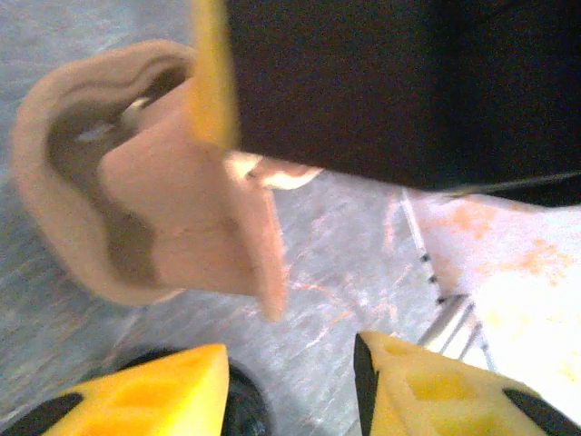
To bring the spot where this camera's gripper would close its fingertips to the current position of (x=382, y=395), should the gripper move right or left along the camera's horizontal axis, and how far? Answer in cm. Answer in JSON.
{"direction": "right", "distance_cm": 1.7}

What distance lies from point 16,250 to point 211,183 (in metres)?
0.121

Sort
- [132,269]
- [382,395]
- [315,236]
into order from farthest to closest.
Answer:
[315,236]
[132,269]
[382,395]

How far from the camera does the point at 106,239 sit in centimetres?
14.0

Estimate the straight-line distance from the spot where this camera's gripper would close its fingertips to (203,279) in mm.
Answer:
47

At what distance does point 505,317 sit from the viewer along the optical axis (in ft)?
1.522

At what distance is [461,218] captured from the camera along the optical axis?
46.4cm

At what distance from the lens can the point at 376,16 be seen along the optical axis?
0.136 ft

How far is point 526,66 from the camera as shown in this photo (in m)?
0.038

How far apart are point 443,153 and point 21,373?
191mm

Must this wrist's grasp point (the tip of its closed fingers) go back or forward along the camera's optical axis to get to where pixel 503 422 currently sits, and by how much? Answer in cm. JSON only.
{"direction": "back", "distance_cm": 3.9}

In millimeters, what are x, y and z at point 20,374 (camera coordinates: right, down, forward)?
(-116, 68, 154)

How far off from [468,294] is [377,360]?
47.5 centimetres

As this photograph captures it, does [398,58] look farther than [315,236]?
No

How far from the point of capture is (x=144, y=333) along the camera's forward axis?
0.630 ft

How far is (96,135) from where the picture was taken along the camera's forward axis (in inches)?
5.82

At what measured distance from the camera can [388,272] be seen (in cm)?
36.1

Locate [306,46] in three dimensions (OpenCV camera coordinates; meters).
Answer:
(0.003, -0.023, 0.048)

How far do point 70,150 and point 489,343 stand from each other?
542 millimetres

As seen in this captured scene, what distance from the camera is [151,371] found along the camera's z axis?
0.239 feet

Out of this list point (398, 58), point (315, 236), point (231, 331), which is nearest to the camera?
point (398, 58)

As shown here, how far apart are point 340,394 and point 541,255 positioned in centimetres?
30.8

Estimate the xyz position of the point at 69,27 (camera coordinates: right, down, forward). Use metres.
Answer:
(-0.120, -0.106, 0.196)

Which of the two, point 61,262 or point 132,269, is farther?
point 61,262

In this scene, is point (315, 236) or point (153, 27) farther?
point (315, 236)

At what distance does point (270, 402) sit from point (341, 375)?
75 mm

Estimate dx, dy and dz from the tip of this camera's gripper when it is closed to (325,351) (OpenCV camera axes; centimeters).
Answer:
(3.0, 6.9, 18.7)
